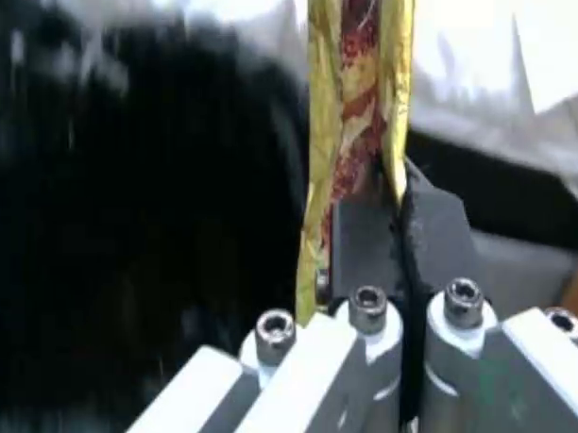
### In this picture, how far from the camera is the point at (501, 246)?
90.1 centimetres

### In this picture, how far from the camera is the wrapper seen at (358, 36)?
12.5 centimetres

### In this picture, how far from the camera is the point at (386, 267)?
10.0 centimetres

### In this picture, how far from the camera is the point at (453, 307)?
8.6 centimetres

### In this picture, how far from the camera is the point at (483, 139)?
80.6 centimetres

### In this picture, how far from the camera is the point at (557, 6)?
72.1 centimetres

